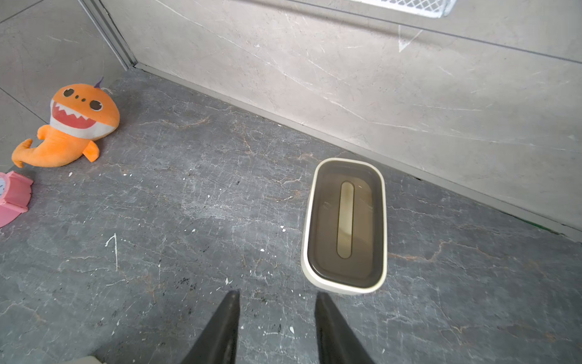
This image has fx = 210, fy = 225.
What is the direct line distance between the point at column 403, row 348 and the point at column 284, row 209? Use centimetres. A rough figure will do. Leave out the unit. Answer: 27
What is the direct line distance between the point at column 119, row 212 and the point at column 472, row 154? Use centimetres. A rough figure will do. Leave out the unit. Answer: 68
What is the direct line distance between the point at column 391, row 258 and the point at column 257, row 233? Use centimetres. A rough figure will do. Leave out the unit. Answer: 24
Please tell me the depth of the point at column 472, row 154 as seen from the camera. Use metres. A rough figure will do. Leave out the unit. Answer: 0.39
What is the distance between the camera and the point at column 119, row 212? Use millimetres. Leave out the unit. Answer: 403
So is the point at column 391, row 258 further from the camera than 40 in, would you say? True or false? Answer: False.
